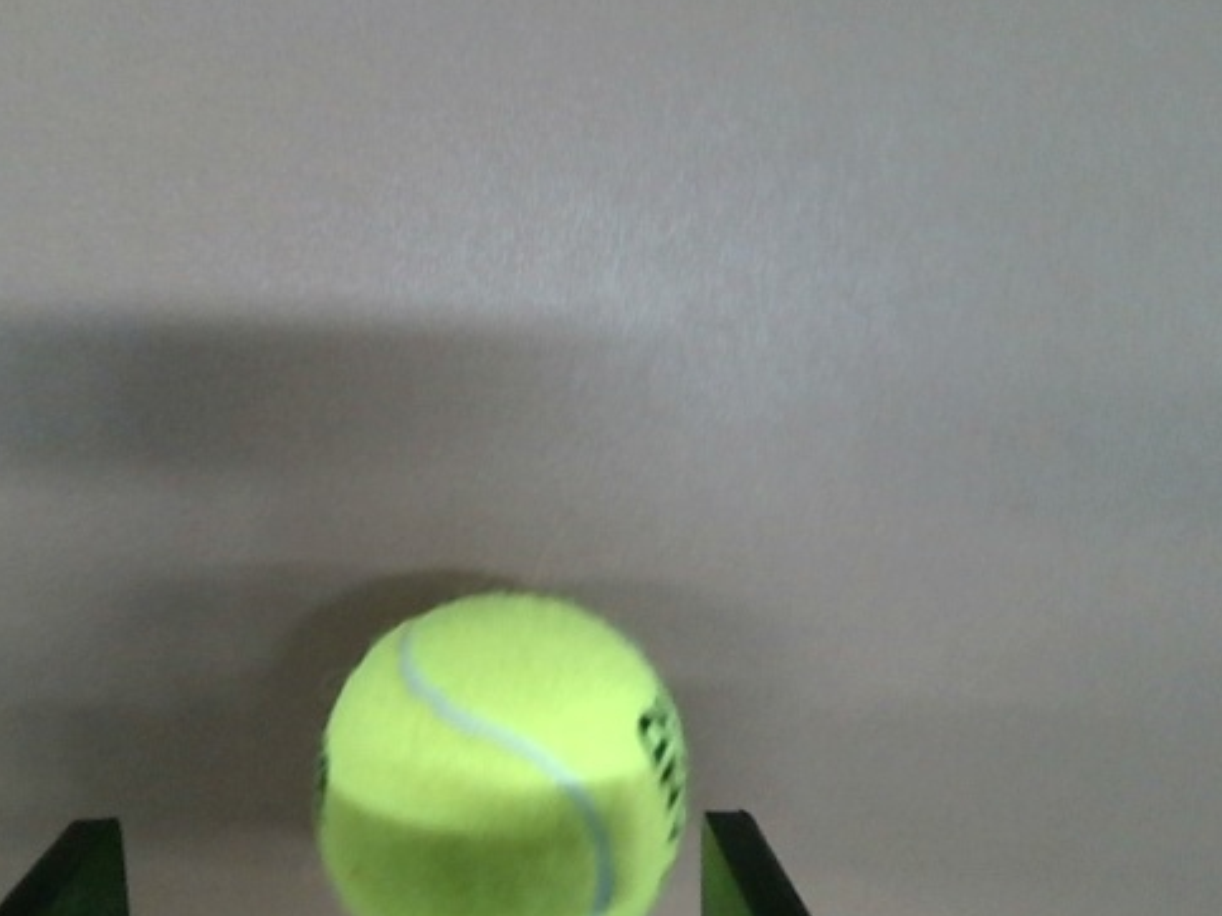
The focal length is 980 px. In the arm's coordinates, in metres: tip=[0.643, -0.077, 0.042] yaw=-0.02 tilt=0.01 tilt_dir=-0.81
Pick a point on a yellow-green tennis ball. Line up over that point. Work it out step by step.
Yellow-green tennis ball: pixel (504, 752)
Spot straight below the gripper: (414, 836)
Offset right in the picture: about 0.015 m
Offset up in the picture: about 0.018 m
Picture right, in the arm's axes = (cos(yaw), sin(yaw)) = (cos(-0.02), sin(-0.02)) = (1.000, -0.020)
Picture up, in the arm's axes = (-sin(yaw), cos(yaw)) = (0.020, 1.000)
Move = offset right * picture right + offset up * picture up = 0.015 * (1.000, -0.020) + 0.018 * (0.020, 1.000) = (0.015, 0.018) m
Target = tip + move = (0.643, -0.077) + (0.015, 0.018) = (0.658, -0.059) m
Length of the move = sqrt(0.015^2 + 0.018^2) = 0.023 m
Already lined up (within 0.02 m)? 0.023 >= 0.02, so no
